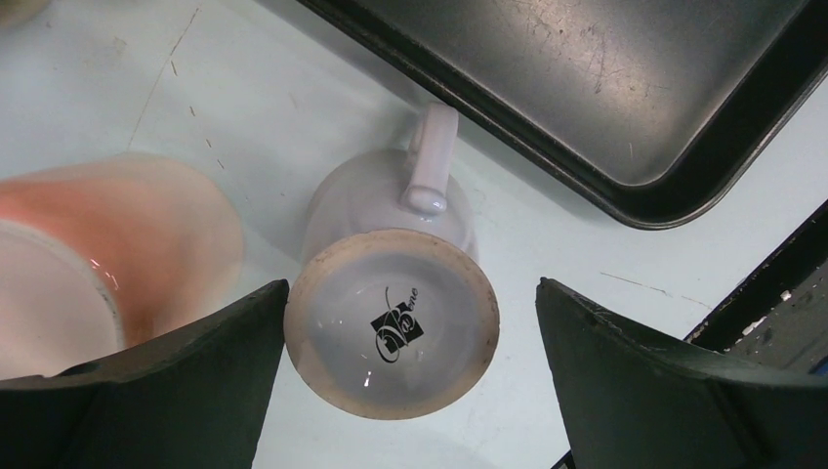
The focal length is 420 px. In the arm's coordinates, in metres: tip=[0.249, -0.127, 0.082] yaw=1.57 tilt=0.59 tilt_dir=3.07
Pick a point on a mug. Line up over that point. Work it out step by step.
Mug: pixel (392, 317)
Spot straight below the gripper: (412, 288)
Offset right in the picture ≈ -0.007 m
Offset up in the picture ≈ -0.004 m
Picture right, in the arm's axes = (cos(yaw), sin(yaw)) = (cos(1.57), sin(1.57)) = (0.001, 1.000)
Picture up, in the arm's axes = (-sin(yaw), cos(yaw)) = (-1.000, 0.001)
Move = offset right · picture right + offset up · picture up = -0.007 · (0.001, 1.000) + (-0.004) · (-1.000, 0.001) = (0.004, -0.007) m
New position = tip + move = (0.249, -0.127) + (0.004, -0.007) = (0.253, -0.134) m
Distance to move = √(0.004² + (-0.007)²) = 0.008 m
Lined up before the move (within 0.02 m)? 0.008 < 0.02, so yes
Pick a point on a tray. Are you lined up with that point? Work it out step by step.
Tray: pixel (640, 92)
Spot straight below the gripper: (412, 288)
Offset right in the picture ≈ 0.114 m
Offset up in the picture ≈ 0.069 m
Picture right, in the arm's axes = (cos(yaw), sin(yaw)) = (cos(1.57), sin(1.57)) = (0.001, 1.000)
Picture up, in the arm's axes = (-sin(yaw), cos(yaw)) = (-1.000, 0.001)
Move = offset right · picture right + offset up · picture up = 0.114 · (0.001, 1.000) + 0.069 · (-1.000, 0.001) = (-0.069, 0.114) m
New position = tip + move = (0.249, -0.127) + (-0.069, 0.114) = (0.180, -0.013) m
Distance to move = √((-0.069)² + 0.114²) = 0.133 m
Lined up (within 0.02 m)? 0.133 ≥ 0.02, so no
